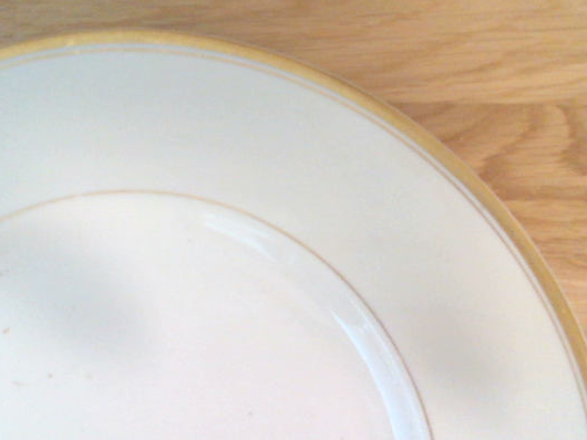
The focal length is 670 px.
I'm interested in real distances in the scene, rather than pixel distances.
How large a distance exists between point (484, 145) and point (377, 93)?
0.111 feet

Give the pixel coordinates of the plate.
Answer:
(366, 208)

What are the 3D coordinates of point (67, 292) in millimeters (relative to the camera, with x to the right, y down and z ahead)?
(-65, 21, 193)

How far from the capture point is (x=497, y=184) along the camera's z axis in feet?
0.63

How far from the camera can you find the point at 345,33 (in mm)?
194

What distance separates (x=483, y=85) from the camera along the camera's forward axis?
0.633 ft

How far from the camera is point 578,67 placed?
0.19m

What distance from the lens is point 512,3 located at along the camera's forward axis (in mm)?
194

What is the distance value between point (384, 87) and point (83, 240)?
0.10 meters

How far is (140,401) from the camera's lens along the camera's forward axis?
0.19m

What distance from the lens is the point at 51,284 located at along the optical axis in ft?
0.63

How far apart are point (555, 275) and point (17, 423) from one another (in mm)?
156

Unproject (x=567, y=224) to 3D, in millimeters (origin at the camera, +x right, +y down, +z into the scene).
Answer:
(77, 1, 191)

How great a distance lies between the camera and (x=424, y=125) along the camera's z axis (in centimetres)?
19.2

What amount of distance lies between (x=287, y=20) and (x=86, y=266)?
92 mm
